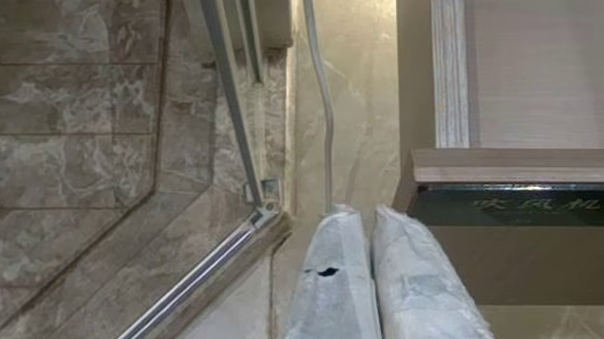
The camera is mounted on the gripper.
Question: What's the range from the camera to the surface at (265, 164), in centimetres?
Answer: Approximately 69.8 centimetres

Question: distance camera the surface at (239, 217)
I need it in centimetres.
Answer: Approximately 69.1 centimetres

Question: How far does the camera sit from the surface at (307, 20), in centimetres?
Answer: Approximately 80.8 centimetres

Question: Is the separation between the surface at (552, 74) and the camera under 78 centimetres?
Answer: Yep

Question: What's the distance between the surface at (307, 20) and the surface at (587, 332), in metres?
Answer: Approximately 0.420 metres

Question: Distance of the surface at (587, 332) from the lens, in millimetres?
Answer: Approximately 689 millimetres

